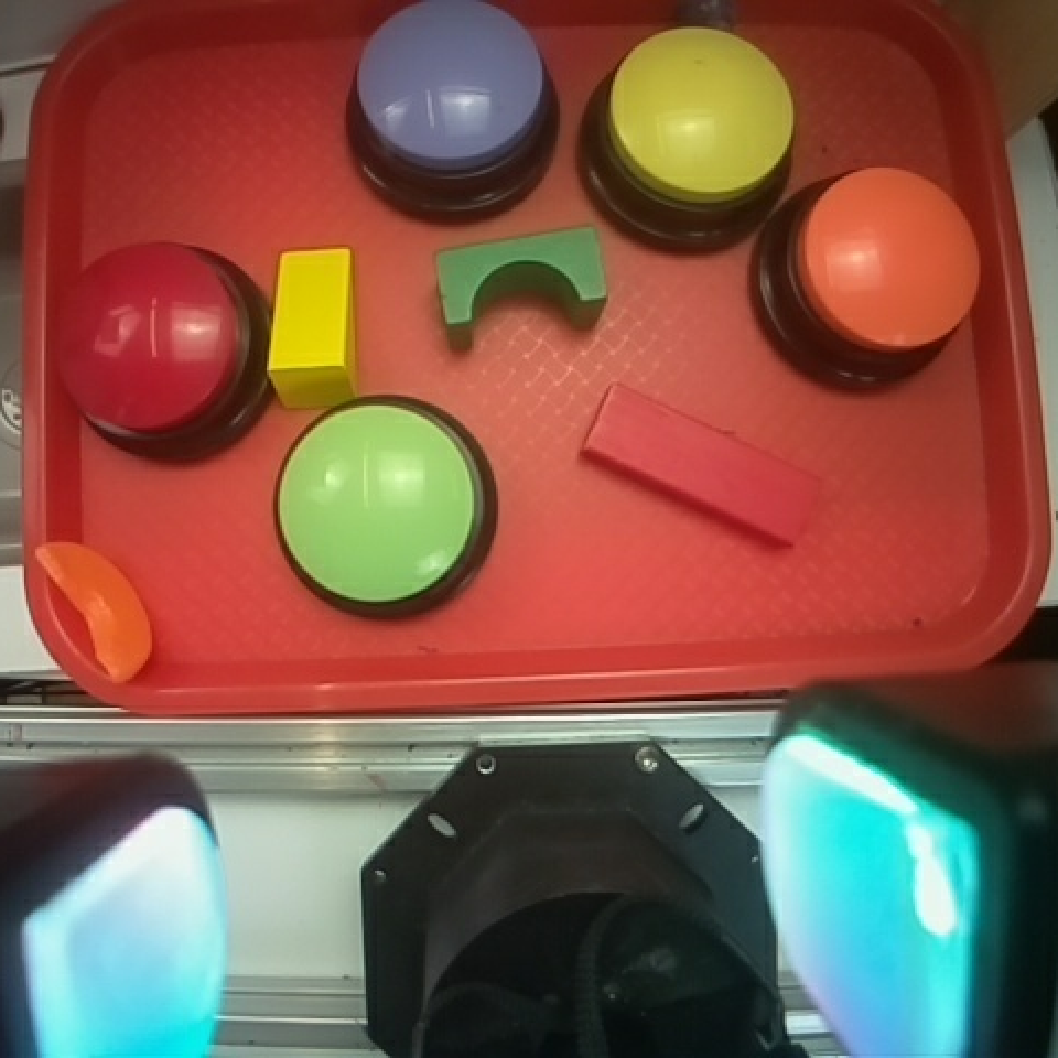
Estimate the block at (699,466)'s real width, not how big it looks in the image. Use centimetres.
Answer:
roughly 3.0 centimetres
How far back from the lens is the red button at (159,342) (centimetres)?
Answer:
roughly 26.1 centimetres
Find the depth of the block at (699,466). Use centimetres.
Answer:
roughly 27.6 centimetres
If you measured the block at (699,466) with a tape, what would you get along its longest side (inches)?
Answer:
roughly 3.6 inches
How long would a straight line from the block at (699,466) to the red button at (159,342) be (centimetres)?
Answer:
roughly 20.6 centimetres
